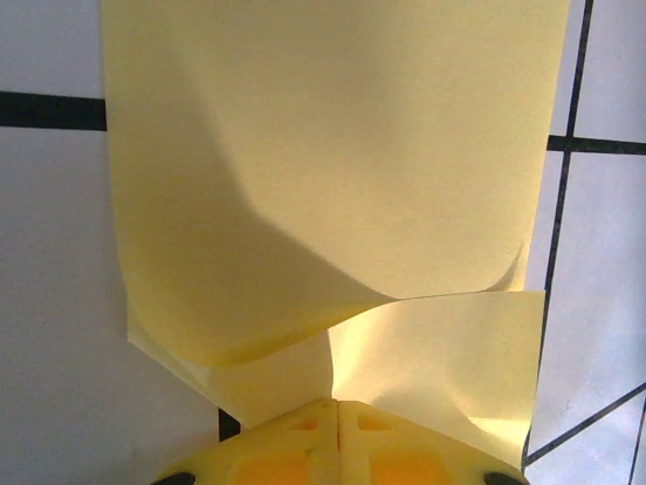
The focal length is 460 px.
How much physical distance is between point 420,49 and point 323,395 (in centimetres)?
7.0

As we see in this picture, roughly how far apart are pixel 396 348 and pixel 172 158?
62 mm

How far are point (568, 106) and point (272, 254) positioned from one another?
94 mm

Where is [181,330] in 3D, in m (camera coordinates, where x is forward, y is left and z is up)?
(0.071, 0.022, -0.014)

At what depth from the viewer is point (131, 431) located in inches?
2.76

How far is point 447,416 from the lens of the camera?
0.116 m

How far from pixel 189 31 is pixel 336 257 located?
0.145 feet

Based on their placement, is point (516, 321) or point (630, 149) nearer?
point (516, 321)

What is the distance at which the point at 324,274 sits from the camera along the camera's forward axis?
86 millimetres

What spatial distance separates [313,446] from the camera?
0.071 meters

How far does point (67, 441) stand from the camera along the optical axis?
0.212 ft

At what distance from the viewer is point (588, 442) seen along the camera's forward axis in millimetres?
175

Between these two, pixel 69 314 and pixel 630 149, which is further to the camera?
pixel 630 149

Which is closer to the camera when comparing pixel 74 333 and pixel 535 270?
pixel 74 333

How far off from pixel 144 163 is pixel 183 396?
1.46 inches

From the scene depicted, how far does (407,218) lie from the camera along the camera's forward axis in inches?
3.77

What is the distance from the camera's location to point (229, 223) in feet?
0.240

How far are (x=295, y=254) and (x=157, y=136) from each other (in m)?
0.030

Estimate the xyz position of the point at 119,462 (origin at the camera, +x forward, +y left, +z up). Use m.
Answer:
(0.070, 0.031, -0.034)

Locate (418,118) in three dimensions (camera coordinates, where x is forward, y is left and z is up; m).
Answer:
(0.092, -0.019, 0.024)

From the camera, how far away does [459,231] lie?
0.106m

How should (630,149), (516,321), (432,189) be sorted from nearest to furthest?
(432,189) < (516,321) < (630,149)

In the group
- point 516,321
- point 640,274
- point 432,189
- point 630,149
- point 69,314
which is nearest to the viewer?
point 69,314
